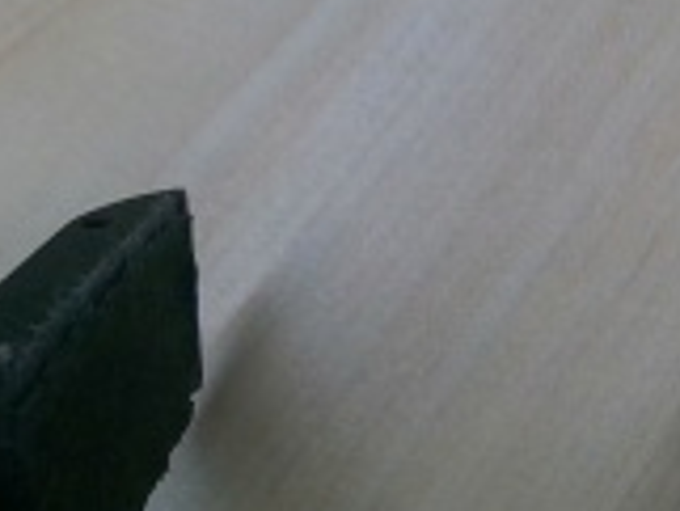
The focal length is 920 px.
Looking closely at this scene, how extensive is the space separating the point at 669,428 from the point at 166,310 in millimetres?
58

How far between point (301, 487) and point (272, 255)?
0.028m

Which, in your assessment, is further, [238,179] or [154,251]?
[238,179]

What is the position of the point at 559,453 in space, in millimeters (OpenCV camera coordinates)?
(25, 23, 104)

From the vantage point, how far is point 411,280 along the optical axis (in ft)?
0.368

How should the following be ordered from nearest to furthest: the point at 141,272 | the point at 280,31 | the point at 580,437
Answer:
1. the point at 141,272
2. the point at 580,437
3. the point at 280,31

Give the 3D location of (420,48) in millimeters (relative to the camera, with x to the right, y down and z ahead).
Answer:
(11, -28, 121)

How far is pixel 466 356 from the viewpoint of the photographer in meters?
0.109

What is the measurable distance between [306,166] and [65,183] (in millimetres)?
31

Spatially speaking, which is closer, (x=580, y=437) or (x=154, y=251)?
(x=154, y=251)

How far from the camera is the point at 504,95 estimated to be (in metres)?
0.117

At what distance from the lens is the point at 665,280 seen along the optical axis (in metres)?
0.108

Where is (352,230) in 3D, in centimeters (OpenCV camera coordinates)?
(0.2, -0.3, 11.5)

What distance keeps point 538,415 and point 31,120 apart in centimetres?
7.5

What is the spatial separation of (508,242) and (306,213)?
1.01 inches

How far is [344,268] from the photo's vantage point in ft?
0.374

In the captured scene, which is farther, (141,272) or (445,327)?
(445,327)

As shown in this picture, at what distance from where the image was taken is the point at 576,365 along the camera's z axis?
10.7cm

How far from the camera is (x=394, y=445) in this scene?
10.7 centimetres

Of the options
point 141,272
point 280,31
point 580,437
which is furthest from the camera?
point 280,31

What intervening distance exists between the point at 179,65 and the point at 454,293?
0.158 feet

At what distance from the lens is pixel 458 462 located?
10.6 centimetres

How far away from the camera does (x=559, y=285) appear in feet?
0.359
